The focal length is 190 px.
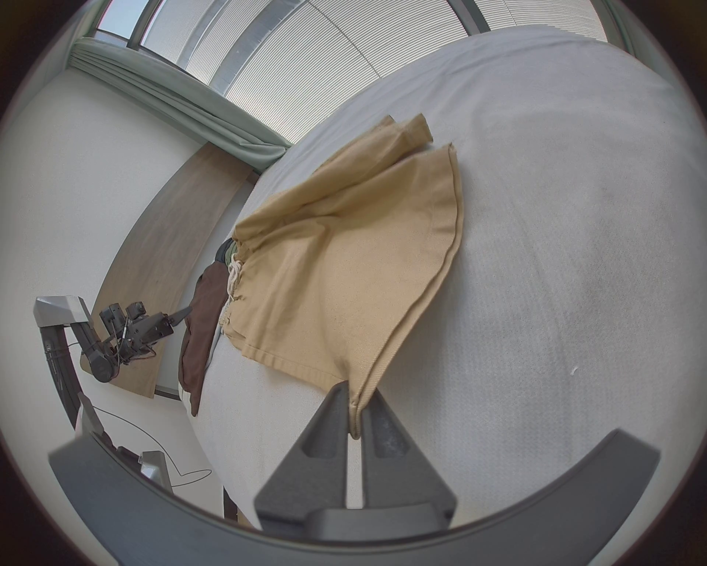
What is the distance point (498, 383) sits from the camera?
0.072 metres

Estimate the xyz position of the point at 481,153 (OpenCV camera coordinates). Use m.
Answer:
(0.113, -0.113, 0.126)

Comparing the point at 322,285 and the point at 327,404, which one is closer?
the point at 327,404

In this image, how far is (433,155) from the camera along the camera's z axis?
0.383 feet

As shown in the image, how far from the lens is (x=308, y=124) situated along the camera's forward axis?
96.6cm

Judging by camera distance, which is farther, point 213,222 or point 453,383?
point 213,222

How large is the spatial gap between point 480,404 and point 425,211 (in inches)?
4.88

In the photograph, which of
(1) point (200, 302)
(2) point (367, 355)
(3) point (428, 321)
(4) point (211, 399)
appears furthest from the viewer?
(1) point (200, 302)

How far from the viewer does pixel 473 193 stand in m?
0.120

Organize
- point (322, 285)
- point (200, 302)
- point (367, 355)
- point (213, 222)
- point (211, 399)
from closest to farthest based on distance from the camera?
point (367, 355) < point (322, 285) < point (211, 399) < point (200, 302) < point (213, 222)

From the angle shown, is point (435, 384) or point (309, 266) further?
point (309, 266)

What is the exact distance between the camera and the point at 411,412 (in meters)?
0.094

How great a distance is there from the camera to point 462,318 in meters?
0.098

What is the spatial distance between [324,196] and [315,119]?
120.3cm

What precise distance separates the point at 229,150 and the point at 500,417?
1497mm

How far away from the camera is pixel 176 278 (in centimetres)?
71.6

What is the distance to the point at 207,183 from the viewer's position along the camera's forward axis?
904mm

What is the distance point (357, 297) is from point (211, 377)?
41.8cm

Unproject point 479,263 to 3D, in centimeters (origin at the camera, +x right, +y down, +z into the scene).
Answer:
(7.8, -1.2, 10.2)

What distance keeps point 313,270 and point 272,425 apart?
0.170 metres

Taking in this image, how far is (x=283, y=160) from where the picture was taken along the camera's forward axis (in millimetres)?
877

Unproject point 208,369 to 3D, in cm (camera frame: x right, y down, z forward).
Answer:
(-34.0, 20.2, 35.9)

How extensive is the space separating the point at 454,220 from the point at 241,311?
0.329m
